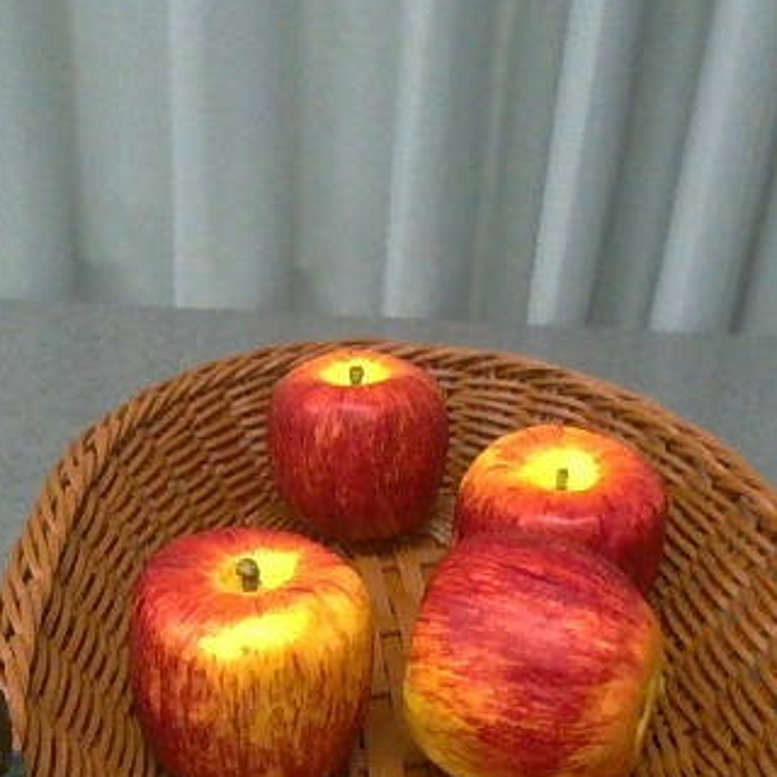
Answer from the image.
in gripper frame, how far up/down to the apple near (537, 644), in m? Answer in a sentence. The gripper's vertical error to the apple near (537, 644), expressed in its own frame, is 0.082 m down.
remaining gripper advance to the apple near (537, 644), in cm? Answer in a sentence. The approach-axis offset between the TCP and the apple near (537, 644) is 10.9 cm.
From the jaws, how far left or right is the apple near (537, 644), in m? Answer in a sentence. Seen from the wrist camera, the apple near (537, 644) is offset from the fingertips by 0.046 m to the right.
